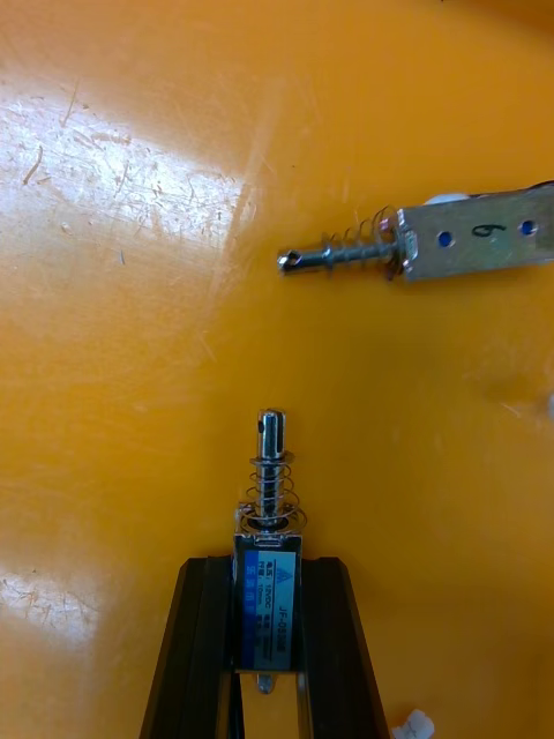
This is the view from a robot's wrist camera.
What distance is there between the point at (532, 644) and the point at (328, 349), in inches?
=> about 3.5in
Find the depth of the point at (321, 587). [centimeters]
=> about 9.1cm
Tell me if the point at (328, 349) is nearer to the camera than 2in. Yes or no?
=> no
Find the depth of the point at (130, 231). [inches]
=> about 3.7in
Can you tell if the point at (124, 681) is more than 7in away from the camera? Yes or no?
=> no
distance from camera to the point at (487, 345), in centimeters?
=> about 10.2cm
